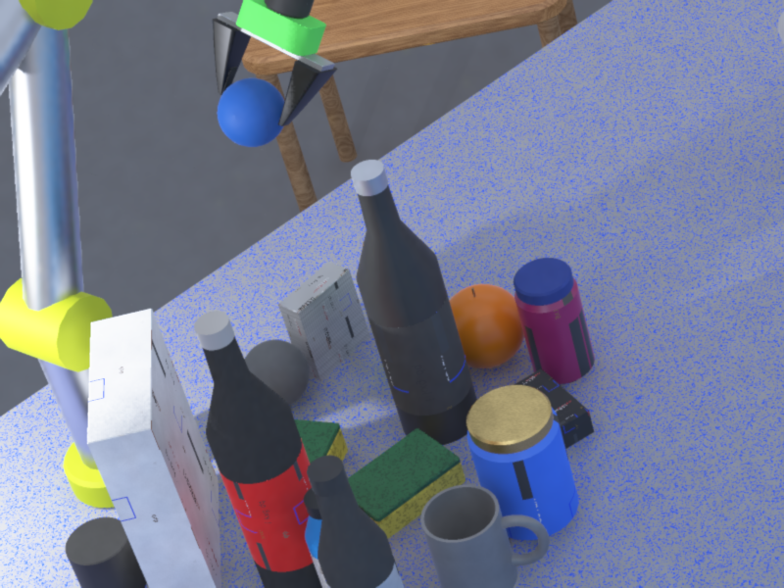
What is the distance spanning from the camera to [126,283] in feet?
11.767

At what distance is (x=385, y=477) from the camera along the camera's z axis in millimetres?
2164

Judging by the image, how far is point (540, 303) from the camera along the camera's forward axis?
2185mm

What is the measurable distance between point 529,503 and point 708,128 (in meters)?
0.606

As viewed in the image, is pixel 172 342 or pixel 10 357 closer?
pixel 172 342

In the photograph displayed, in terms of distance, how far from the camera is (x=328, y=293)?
230.6 centimetres

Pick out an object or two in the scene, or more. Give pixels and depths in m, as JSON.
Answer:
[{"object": "bottle", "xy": [258, 460], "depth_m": 2.004}, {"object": "cylinder", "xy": [104, 556], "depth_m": 2.126}]

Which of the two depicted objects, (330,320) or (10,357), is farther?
(10,357)

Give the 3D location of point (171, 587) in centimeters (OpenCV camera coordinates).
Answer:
(-19.7, 26.3, 211.7)

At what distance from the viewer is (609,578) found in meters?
2.048

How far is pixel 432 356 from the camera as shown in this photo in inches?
85.07

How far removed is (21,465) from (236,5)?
1.913 metres

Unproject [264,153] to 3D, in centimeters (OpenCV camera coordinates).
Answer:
(-20.4, -22.4, 376.7)

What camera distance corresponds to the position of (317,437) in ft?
7.284

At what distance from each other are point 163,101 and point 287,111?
1.725 metres

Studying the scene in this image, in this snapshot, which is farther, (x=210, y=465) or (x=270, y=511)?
(x=210, y=465)

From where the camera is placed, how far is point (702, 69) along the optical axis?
259.3 cm

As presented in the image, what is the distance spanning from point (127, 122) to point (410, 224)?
4.966ft
